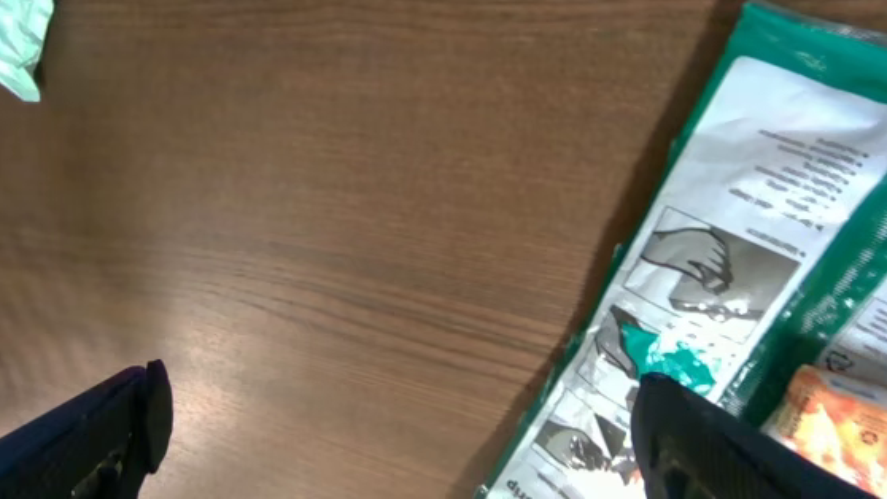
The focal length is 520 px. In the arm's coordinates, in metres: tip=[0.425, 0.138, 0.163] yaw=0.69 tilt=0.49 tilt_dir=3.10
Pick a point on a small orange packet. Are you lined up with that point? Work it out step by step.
Small orange packet: at (836, 418)
Where the gripper would land: (521, 248)
Gap right in the picture ≈ 0.118 m
Gap up in the picture ≈ -0.050 m
Picture right, in the arm's axes = (cos(yaw), sin(yaw)) = (cos(0.69), sin(0.69)) = (0.771, 0.637)
Picture up, in the arm's axes = (-sin(yaw), cos(yaw)) = (-0.637, 0.771)
Move = gap right × picture right + gap up × picture up = 0.118 × (0.771, 0.637) + (-0.050) × (-0.637, 0.771) = (0.123, 0.037) m
Target = tip + move = (0.425, 0.138) + (0.123, 0.037) = (0.548, 0.175) m
Length of the move = √(0.123² + 0.037²) = 0.128 m
Lined up (within 0.02 m)? 0.128 ≥ 0.02, so no
